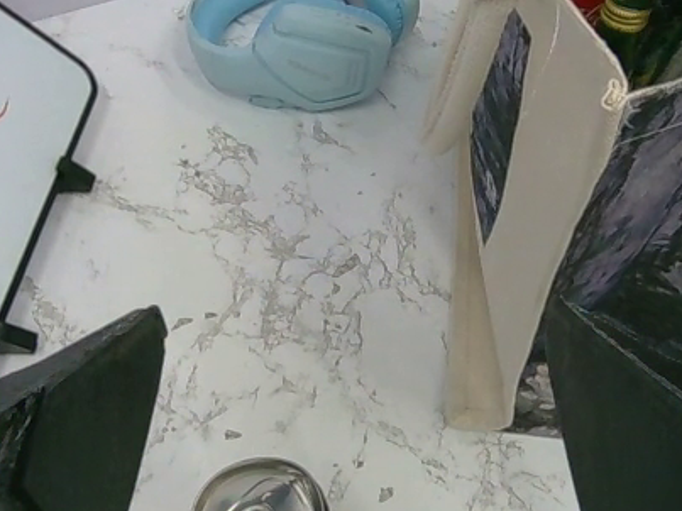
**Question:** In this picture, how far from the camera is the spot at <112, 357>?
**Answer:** It's roughly 12.0 cm from the lens.

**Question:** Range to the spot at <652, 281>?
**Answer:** 33.9 cm from the camera.

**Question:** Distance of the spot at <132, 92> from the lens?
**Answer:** It's about 60.6 cm away.

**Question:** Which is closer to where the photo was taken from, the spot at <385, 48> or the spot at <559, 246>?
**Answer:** The spot at <559, 246> sits closer.

